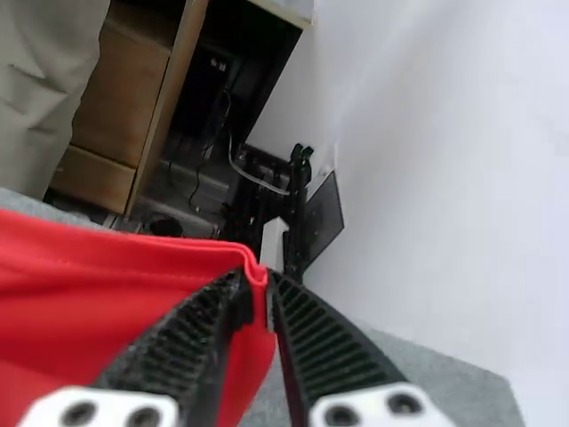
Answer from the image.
I'd like the distance from the camera to point [326, 114].
Options: 0.814 m | 1.372 m
1.372 m
Can you see whether point [499, 297] or point [491, 32] is farther from the camera?
Options: point [499, 297] | point [491, 32]
point [491, 32]
Distance of point [360, 152] from the lens?
Options: 4.971 m | 1.142 m | 10.370 m | 2.383 m
1.142 m
From this vantage point, how far off is point [365, 241]?
Options: 0.956 m | 0.476 m
0.956 m
